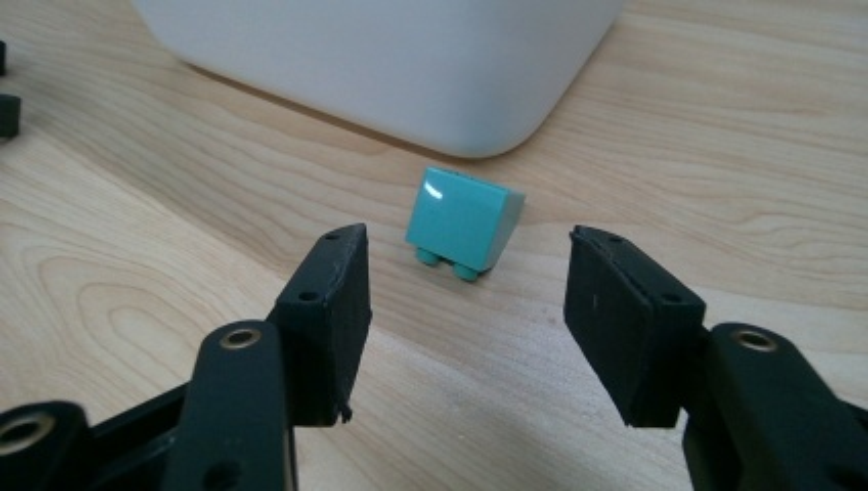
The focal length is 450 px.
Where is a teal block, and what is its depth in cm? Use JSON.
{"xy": [467, 209], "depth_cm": 15.3}
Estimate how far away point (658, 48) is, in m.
0.237
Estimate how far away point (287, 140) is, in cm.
22.4
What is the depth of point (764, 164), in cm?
18.4
